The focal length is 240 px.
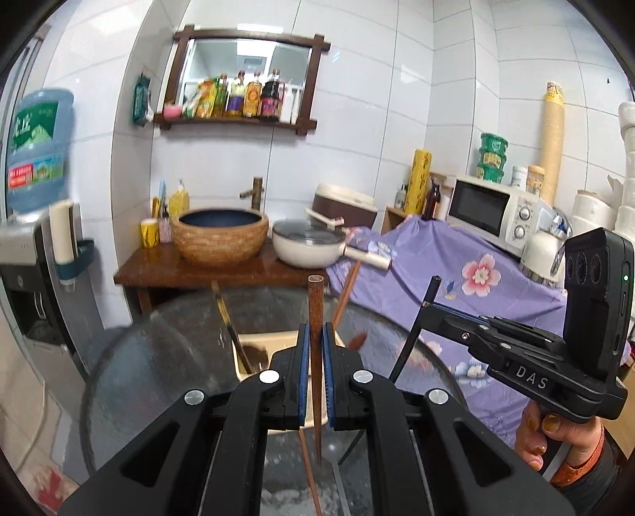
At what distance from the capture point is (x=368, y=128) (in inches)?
44.56

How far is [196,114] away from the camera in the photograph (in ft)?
2.635

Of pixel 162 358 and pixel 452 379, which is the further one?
pixel 452 379

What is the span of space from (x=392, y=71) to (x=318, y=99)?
0.505 metres

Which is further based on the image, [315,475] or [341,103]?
[341,103]

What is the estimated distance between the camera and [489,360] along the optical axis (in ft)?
0.337

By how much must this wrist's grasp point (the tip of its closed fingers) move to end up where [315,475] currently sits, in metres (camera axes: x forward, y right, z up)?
(0.123, -0.002, -0.264)

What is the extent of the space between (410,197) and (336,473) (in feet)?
4.096

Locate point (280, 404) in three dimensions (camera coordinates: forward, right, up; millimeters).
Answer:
(73, -12, -47)

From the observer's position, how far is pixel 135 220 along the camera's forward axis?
2.663ft

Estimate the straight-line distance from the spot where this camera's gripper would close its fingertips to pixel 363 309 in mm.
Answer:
594

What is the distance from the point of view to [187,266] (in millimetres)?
778

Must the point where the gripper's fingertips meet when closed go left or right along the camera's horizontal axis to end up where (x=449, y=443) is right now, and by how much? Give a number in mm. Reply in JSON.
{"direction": "right", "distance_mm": 37}

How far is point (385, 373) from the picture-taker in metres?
0.470

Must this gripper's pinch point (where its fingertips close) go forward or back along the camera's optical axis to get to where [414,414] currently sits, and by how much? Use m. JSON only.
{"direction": "back", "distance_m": 0.067}

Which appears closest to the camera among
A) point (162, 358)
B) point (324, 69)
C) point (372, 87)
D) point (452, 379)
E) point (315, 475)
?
point (315, 475)

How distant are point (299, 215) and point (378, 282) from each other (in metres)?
0.579

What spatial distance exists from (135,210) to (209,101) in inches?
22.12

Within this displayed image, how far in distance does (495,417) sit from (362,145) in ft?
4.360

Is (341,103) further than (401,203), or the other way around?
(401,203)

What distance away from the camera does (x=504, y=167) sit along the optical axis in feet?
2.746

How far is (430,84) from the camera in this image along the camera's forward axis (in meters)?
1.079

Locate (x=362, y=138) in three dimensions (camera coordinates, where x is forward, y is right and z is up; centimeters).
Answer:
(115.0, 23.9, 68.0)

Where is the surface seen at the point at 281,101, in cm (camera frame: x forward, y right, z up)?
(88.1, -15.5, 72.3)

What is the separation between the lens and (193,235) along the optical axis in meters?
0.717

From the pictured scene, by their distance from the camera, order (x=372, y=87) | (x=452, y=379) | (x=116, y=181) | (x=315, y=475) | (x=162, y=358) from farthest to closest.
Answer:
(x=372, y=87), (x=116, y=181), (x=452, y=379), (x=162, y=358), (x=315, y=475)
